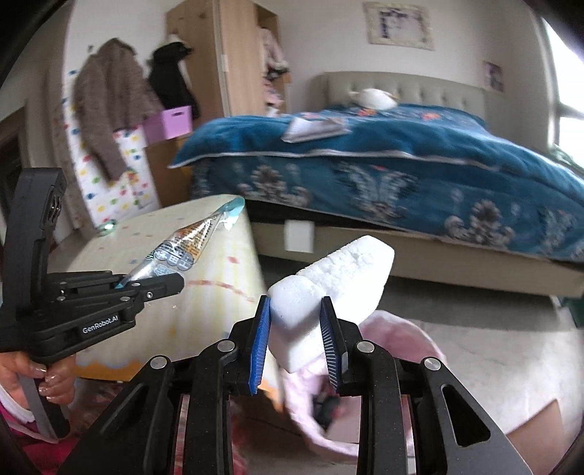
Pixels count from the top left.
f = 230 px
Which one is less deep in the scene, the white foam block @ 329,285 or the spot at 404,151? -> The white foam block @ 329,285
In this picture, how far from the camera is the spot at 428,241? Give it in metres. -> 0.538 m
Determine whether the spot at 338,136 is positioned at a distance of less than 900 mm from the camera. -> Yes
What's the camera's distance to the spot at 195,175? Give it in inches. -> 27.3 in
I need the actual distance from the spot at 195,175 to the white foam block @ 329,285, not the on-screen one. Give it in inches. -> 28.2 in
